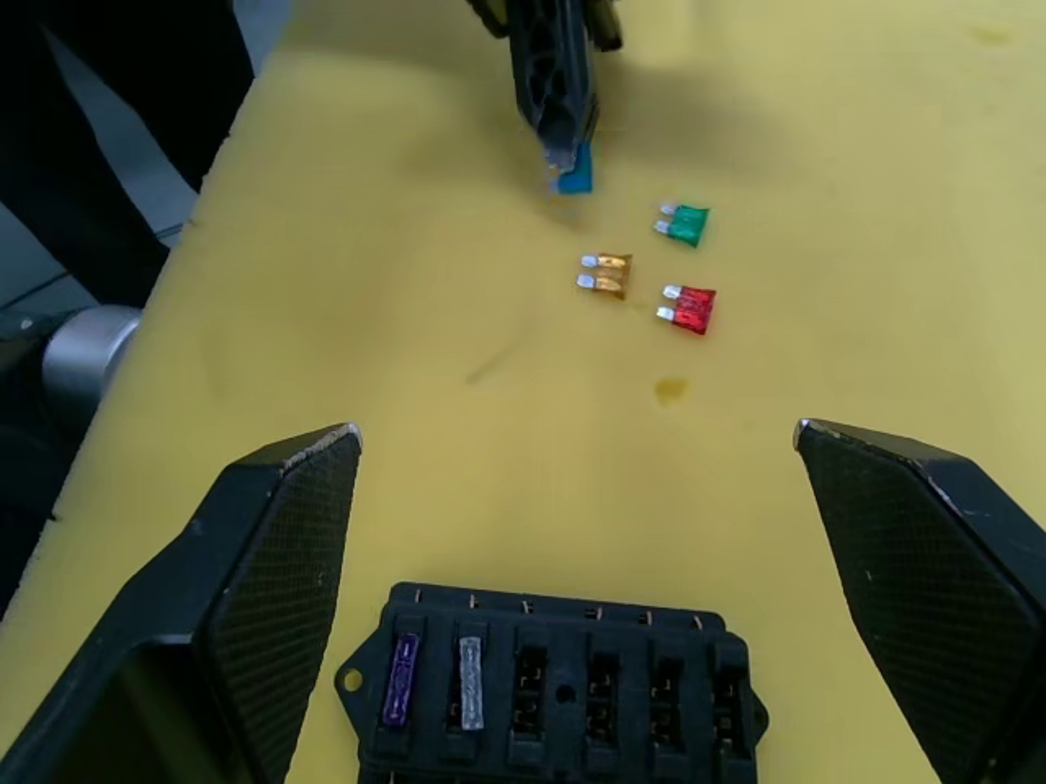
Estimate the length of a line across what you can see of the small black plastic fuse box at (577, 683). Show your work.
Real size ≈ 10.4 cm
Edge pixels: (335, 683), (749, 683)
Size in the image = 749 - 335 = 414 px
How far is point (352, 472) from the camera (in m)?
0.102
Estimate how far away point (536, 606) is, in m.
0.166
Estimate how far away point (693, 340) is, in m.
0.232
